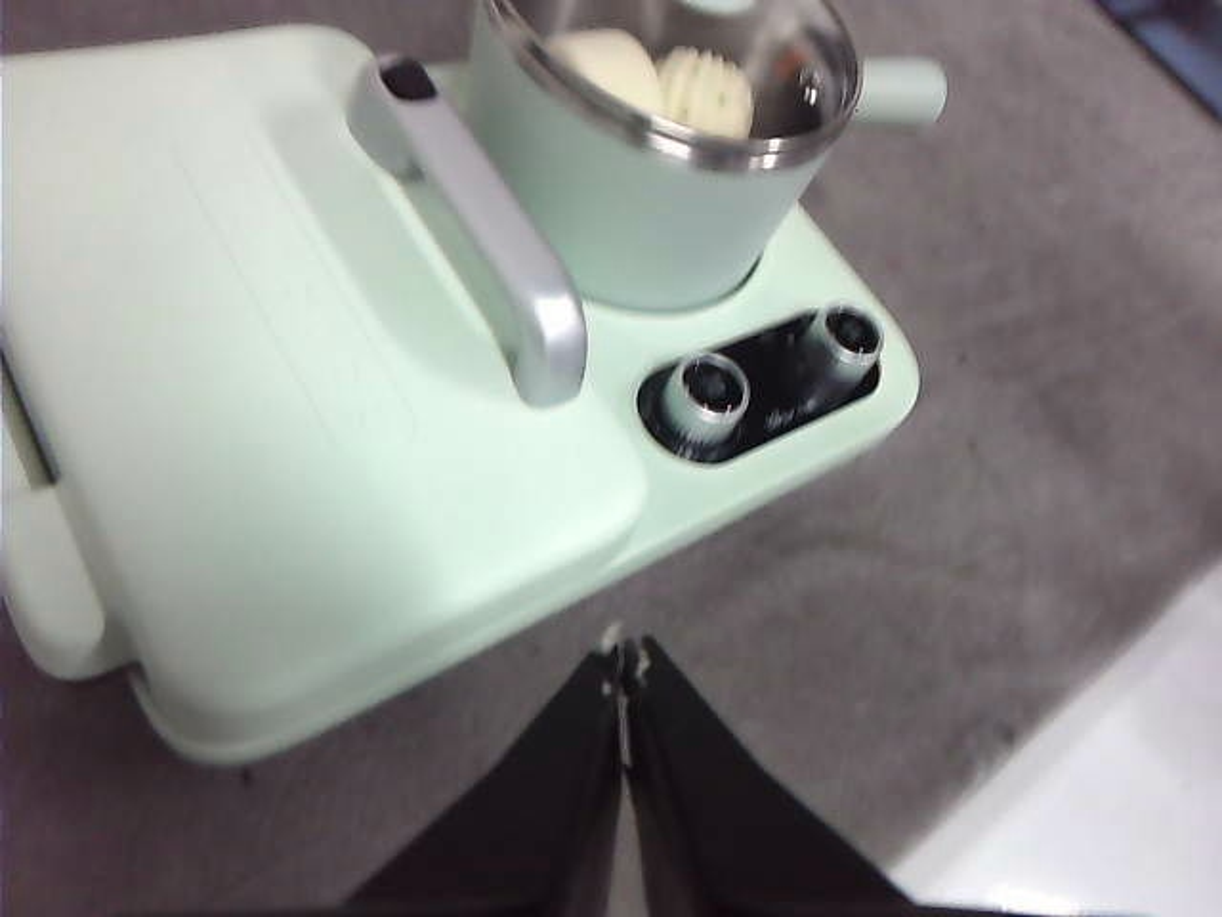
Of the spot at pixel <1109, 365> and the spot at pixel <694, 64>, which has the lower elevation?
It's the spot at pixel <1109, 365>.
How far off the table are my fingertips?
The drop is 0.221 m.
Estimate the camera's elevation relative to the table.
The camera is at 0.336 m.
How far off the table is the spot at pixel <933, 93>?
It's 0.119 m up.
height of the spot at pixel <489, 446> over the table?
Its height is 0.091 m.
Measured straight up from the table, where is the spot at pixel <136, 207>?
Its height is 0.089 m.
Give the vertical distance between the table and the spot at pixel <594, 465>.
Its height is 0.090 m.
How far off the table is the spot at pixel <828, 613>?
Its height is 0.000 m.
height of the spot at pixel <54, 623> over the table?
It's 0.078 m up.
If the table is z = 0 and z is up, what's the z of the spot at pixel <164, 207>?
It's 0.089 m up.
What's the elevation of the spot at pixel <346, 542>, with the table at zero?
Its height is 0.090 m.
